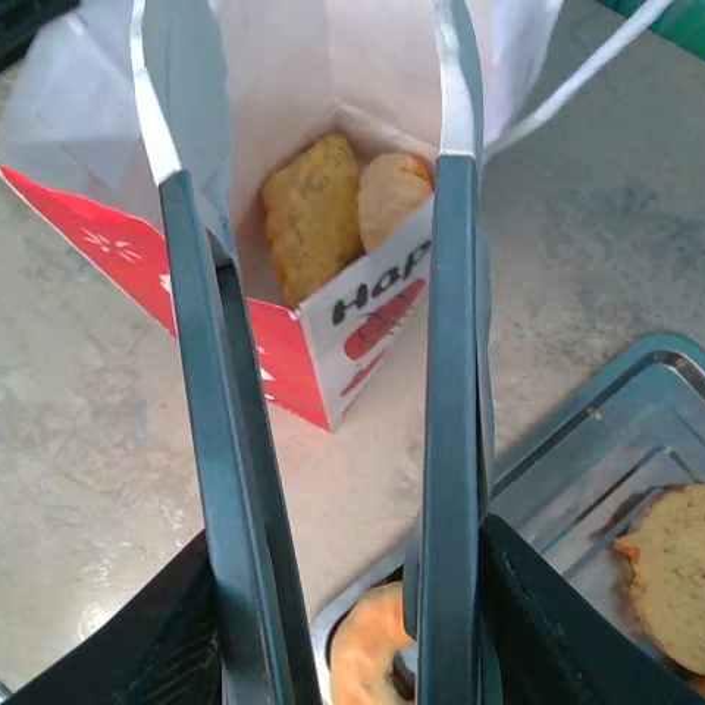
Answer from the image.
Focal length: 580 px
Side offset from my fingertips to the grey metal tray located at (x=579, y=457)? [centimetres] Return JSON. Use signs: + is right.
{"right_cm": 15.8}
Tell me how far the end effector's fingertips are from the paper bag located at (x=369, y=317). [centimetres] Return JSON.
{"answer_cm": 12.4}
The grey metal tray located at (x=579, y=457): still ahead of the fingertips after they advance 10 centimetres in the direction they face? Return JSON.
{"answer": true}
